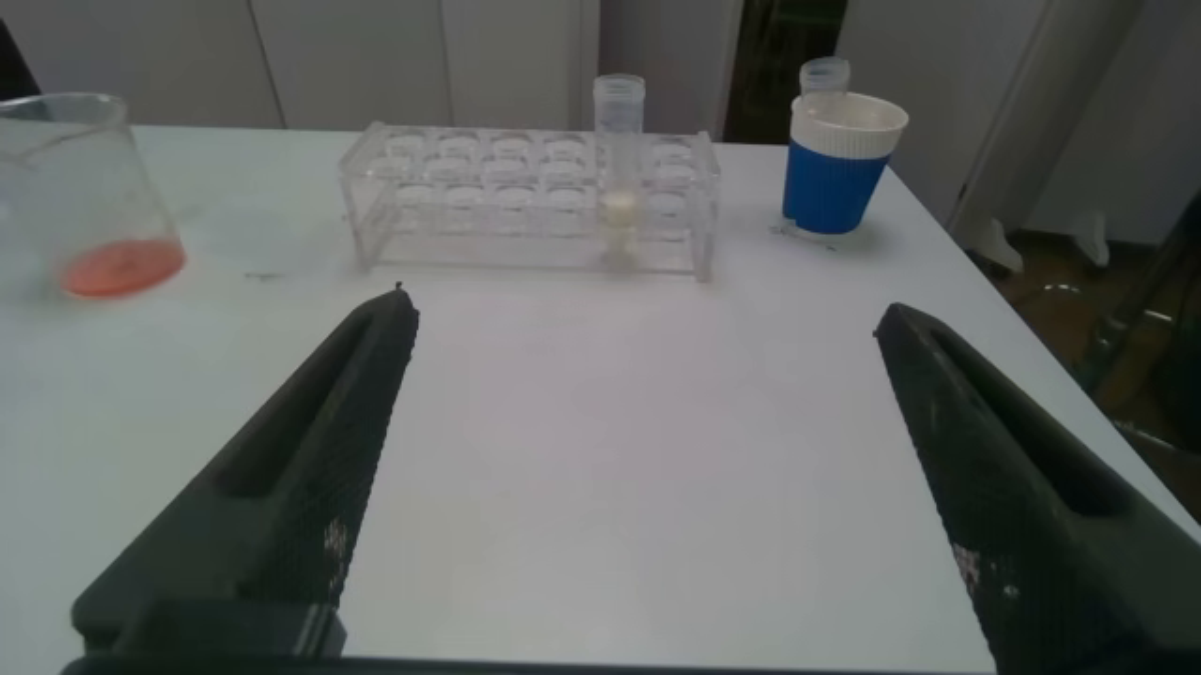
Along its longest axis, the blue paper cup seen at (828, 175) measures 10.1 centimetres.
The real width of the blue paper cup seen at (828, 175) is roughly 6.2 centimetres.
